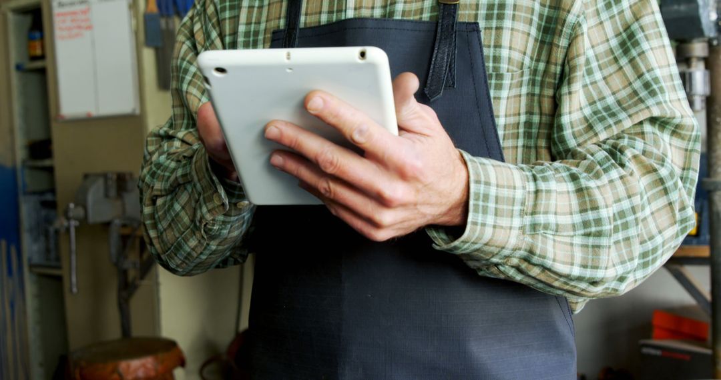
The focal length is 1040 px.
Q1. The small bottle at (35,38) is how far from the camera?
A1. 273.8 cm.

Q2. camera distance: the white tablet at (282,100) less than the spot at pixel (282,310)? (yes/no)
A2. Yes.

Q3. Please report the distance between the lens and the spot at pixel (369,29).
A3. 92.6 cm.

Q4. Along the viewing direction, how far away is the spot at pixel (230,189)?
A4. 91.8 cm.

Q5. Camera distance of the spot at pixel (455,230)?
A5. 84.2 cm.

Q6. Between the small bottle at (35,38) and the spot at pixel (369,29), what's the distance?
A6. 202.4 cm.

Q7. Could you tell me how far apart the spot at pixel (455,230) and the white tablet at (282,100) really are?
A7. 18.9 cm.

